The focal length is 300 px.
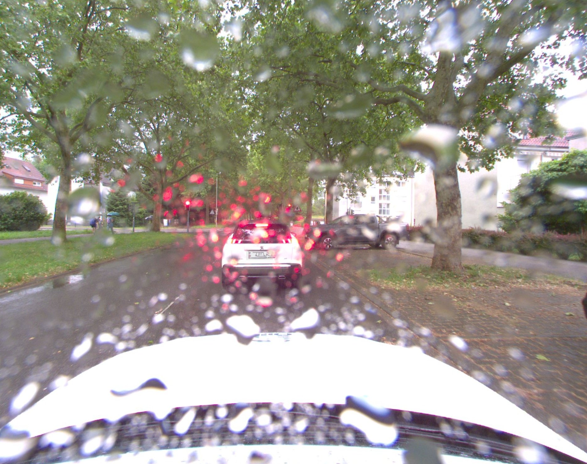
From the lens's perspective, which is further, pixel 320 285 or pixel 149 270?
pixel 149 270

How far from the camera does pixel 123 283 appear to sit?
686 cm

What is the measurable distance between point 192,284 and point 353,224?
421 inches

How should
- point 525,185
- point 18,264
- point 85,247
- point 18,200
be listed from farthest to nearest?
1. point 18,200
2. point 525,185
3. point 85,247
4. point 18,264

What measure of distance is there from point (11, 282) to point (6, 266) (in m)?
1.67

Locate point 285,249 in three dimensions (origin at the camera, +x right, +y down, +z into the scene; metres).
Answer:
(-0.22, 0.36, 6.32)

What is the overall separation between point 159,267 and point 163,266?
152 millimetres

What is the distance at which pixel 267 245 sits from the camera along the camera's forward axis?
6.24 meters

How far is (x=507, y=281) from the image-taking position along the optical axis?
7308 mm

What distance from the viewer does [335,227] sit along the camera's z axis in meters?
15.6

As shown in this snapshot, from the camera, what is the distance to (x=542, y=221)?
52.7 feet

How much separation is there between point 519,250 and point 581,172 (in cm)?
380

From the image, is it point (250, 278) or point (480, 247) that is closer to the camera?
point (250, 278)

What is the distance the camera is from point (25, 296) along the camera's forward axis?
6.66 metres

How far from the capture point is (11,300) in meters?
6.29

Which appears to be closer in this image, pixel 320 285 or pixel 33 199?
pixel 320 285

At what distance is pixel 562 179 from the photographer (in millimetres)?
13999

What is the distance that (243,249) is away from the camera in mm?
6235

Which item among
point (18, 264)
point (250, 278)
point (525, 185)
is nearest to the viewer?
point (250, 278)

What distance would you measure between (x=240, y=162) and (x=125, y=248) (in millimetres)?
17005

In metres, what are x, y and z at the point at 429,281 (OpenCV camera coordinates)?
(3.03, 1.08, 7.30)

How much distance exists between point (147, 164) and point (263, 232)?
27144mm

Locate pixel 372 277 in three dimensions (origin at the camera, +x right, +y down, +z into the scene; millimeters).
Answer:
(1887, 1101, 7794)
